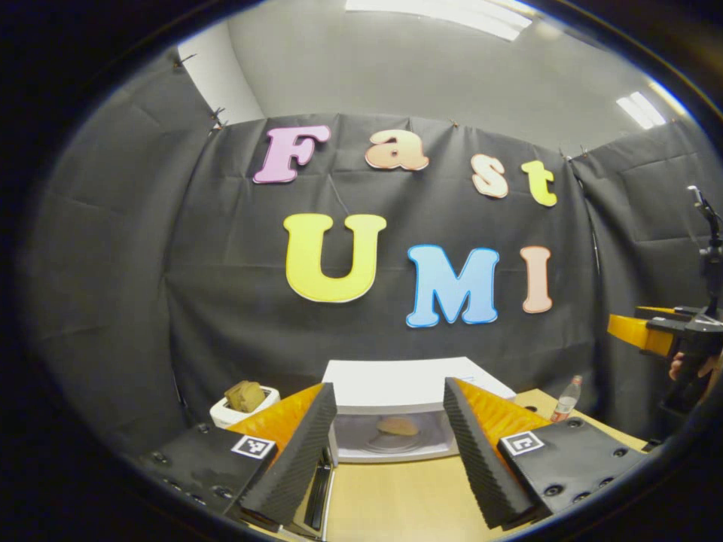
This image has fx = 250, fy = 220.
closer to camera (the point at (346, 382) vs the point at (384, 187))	The point at (346, 382).
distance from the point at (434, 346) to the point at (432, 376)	27.1 cm.
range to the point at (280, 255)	80.3 cm.
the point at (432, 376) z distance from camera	53.8 cm.
